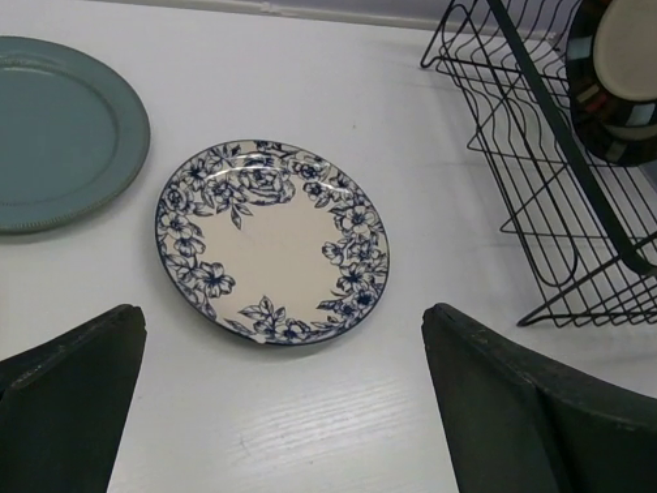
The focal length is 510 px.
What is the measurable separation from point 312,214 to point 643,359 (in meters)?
0.394

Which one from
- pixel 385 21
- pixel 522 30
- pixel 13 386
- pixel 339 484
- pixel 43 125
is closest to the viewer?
pixel 13 386

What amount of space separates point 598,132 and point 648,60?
0.090m

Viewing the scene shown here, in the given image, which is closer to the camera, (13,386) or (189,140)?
(13,386)

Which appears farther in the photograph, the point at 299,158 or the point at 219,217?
the point at 299,158

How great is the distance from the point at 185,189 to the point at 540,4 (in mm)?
673

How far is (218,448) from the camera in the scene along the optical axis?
0.364m

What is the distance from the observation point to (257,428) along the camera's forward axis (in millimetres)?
381

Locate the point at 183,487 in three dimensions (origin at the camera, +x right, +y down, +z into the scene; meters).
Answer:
(-0.101, 0.166, 0.343)

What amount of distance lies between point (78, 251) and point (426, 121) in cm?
44.0

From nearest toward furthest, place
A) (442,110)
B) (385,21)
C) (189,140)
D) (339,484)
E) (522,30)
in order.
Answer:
(339,484), (189,140), (442,110), (385,21), (522,30)

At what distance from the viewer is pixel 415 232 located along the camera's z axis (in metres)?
0.544

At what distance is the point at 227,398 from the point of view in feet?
1.263

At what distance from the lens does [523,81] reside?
784 mm

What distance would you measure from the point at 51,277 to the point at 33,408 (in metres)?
0.339

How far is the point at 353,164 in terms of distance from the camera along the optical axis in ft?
1.860

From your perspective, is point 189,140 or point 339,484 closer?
point 339,484

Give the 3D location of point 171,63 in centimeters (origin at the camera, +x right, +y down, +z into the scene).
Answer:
(-17.3, -20.1, 55.5)

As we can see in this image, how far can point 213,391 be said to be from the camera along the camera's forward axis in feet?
1.258

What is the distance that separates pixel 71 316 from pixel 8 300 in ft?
0.151

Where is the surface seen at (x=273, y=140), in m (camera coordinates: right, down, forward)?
(-0.059, -0.113, 0.544)

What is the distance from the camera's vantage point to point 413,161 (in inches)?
23.81

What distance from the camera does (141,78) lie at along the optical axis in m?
0.527
